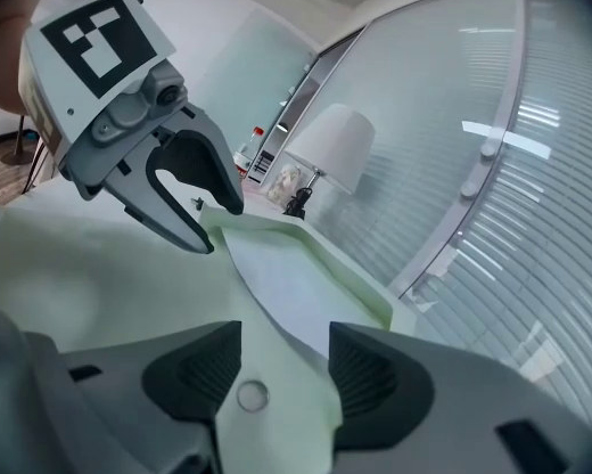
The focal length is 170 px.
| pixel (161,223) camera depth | 3.9 inches |
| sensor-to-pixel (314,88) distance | 56.5 inches |
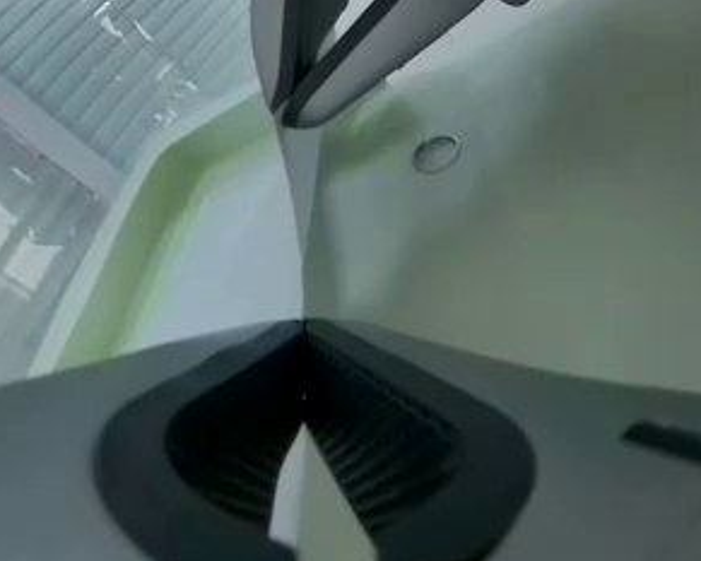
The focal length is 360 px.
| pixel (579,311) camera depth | 5.1 inches |
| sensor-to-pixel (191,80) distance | 13.7 inches |
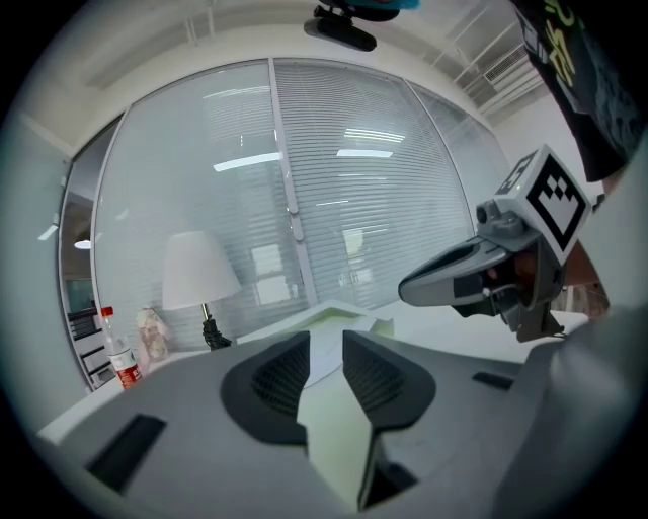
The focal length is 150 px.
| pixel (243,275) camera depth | 18.5 inches |
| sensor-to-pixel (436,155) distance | 30.1 inches |
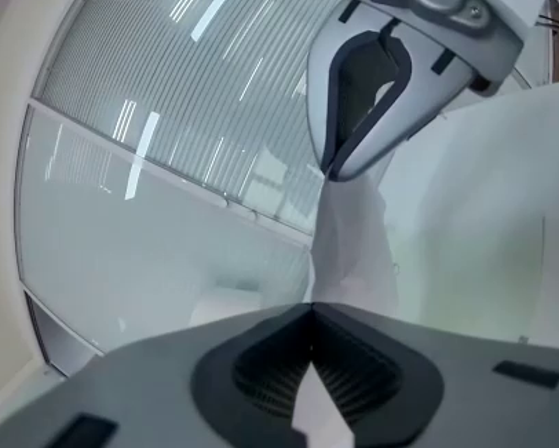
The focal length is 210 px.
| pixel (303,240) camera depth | 25.3 inches |
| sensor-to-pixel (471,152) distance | 10.0 inches |
